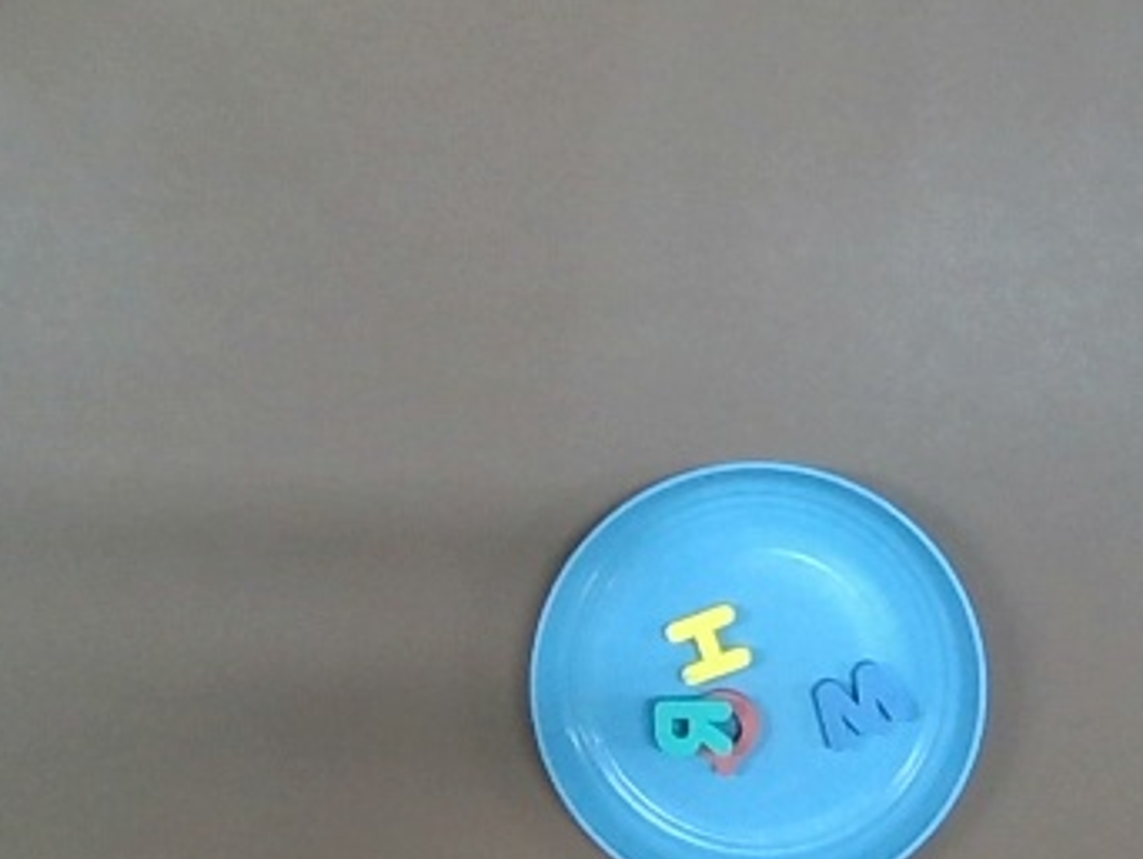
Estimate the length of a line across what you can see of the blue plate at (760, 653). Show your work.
True size ≈ 19.7 cm
Opposite edges: (533, 686), (984, 686)
Apparent size = 984 − 533 = 451 px
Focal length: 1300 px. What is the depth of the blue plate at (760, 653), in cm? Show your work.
Distance from the camera = focal length × true size / apparent size = 1300 × 19.7 / 451 = 56.8 cm
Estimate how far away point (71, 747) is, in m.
0.603
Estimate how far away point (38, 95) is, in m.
0.578
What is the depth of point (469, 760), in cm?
59.3
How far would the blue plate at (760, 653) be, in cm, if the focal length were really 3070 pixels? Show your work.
Distance from the camera = focal length × true size / apparent size = 3070 × 19.7 / 451 = 134.1 cm
